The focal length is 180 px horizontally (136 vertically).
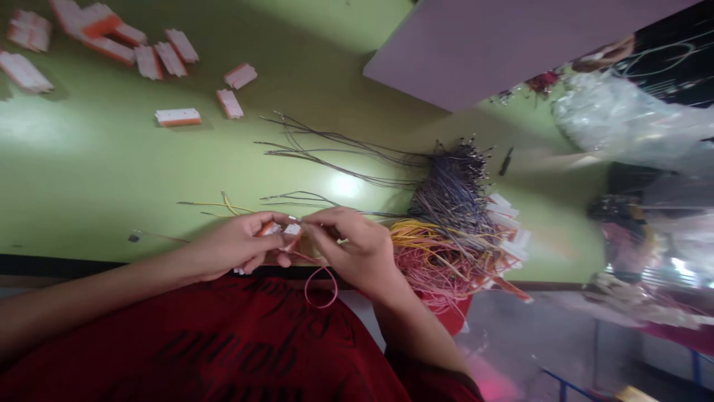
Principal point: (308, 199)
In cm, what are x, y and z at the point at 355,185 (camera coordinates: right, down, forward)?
(7.9, -3.2, 29.5)

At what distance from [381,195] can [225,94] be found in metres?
0.31

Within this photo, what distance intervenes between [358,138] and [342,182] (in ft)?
0.50

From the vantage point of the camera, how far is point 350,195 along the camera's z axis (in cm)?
29.1

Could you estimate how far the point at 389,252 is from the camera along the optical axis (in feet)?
0.48

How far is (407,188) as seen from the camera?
333 millimetres

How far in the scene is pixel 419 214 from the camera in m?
0.28

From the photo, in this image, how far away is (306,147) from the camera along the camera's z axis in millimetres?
276

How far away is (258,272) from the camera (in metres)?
0.22

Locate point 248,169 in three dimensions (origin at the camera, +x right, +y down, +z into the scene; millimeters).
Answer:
(-87, -58, 252)

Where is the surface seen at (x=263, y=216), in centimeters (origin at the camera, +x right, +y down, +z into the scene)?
(-5.5, 2.7, 21.4)

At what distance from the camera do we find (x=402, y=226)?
27.5cm

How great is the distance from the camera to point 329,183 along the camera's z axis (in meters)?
0.28

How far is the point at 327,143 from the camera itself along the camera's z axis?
0.29m
